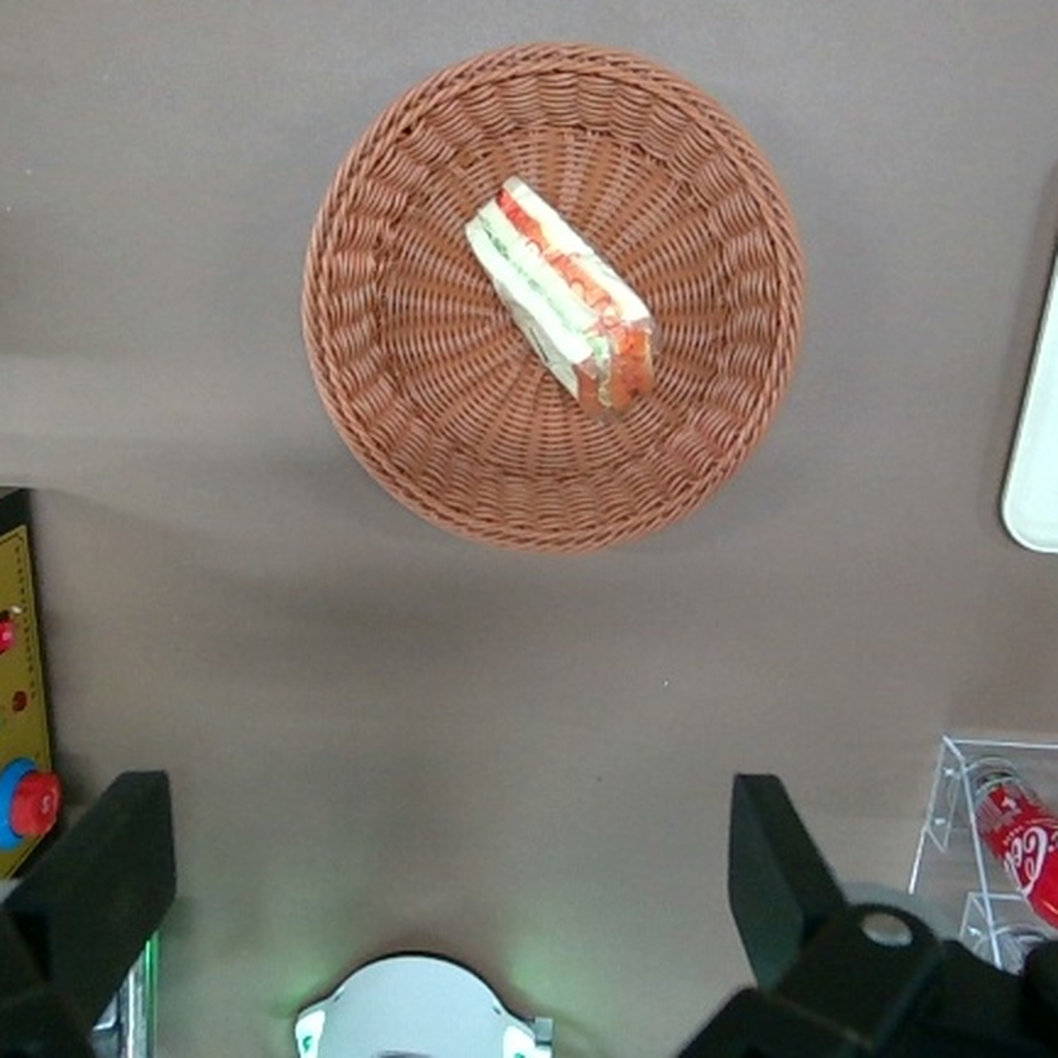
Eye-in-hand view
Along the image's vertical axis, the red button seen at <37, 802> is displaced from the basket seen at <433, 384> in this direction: down.
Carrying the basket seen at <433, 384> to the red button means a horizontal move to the left in the frame.
